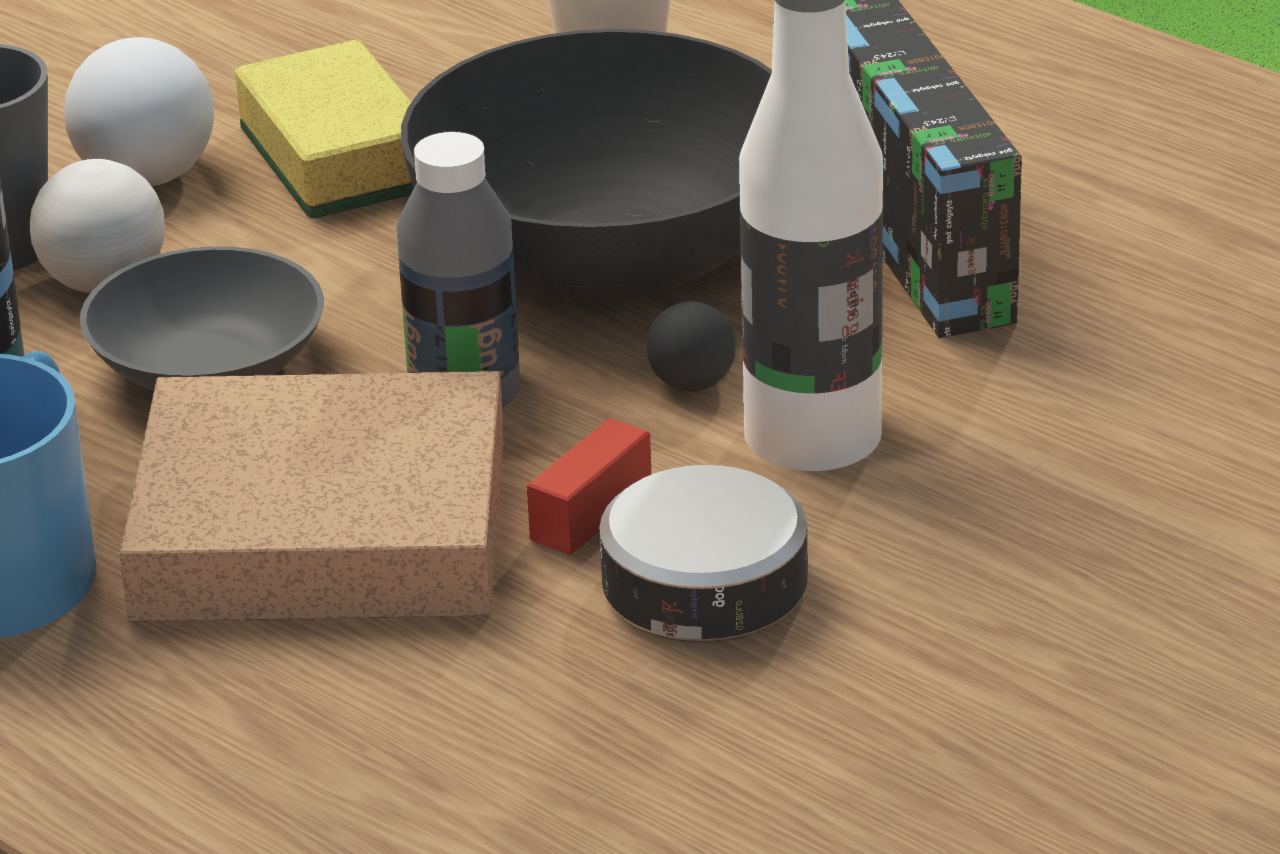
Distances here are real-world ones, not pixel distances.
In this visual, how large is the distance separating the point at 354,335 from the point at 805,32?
0.31 metres

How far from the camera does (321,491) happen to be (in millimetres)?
1624

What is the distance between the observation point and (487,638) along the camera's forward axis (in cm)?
159.5

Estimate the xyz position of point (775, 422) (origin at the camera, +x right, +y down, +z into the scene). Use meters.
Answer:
(0.058, -0.002, 1.681)

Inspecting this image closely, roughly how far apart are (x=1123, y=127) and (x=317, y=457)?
49.7cm

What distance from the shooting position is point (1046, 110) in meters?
1.95

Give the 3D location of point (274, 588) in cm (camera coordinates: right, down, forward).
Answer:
(-14.9, 6.6, 160.1)

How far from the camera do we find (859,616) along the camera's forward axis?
62.99 inches

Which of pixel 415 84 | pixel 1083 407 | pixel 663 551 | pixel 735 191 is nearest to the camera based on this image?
pixel 663 551

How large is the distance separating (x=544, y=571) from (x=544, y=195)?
29.8cm

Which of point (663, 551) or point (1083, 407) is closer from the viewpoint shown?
point (663, 551)

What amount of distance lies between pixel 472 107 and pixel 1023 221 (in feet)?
0.88

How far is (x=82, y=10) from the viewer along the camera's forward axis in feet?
6.79

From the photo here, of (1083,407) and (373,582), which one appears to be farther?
(1083,407)

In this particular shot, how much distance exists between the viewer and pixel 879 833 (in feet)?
4.87

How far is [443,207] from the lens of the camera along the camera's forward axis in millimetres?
1683

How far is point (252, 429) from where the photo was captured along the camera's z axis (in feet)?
5.46
